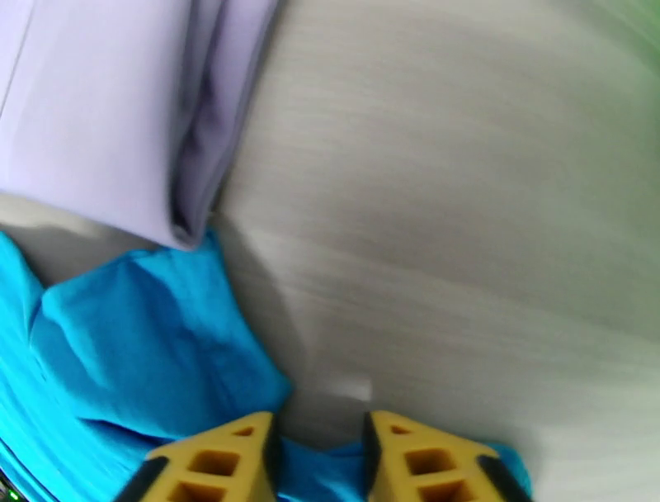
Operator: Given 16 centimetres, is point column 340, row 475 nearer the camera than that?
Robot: yes
